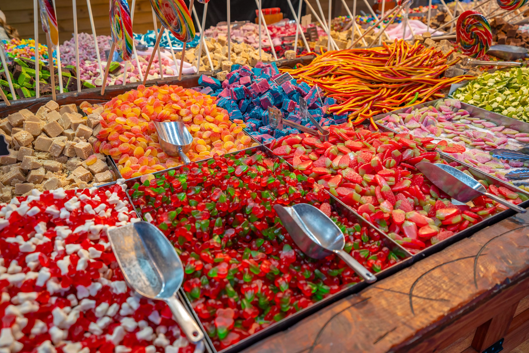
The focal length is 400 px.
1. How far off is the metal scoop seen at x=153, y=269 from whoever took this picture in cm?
61.2
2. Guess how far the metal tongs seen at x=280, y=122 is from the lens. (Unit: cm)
103.6
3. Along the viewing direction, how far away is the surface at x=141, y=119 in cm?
98.9
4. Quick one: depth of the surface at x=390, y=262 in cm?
66.2
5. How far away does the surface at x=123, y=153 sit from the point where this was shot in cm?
91.3
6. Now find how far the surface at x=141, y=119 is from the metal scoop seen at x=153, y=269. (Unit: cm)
49.1
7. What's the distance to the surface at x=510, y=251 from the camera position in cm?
66.7
